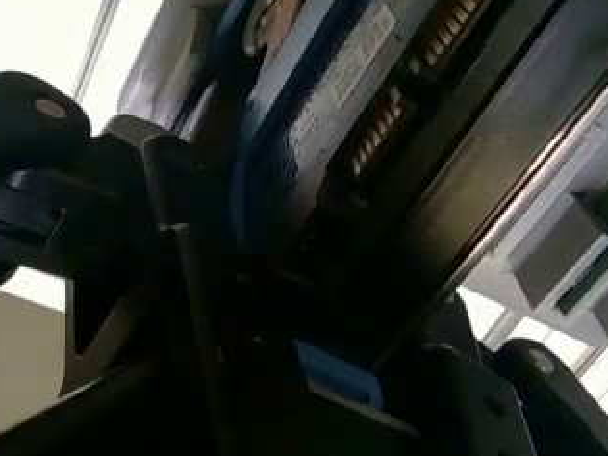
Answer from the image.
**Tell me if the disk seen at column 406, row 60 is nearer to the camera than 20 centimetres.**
yes

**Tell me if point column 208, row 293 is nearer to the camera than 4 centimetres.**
no

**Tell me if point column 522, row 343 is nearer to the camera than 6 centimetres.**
no

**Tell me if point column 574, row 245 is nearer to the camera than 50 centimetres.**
yes

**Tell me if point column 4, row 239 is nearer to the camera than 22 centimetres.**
yes

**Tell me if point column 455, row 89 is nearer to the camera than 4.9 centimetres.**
no

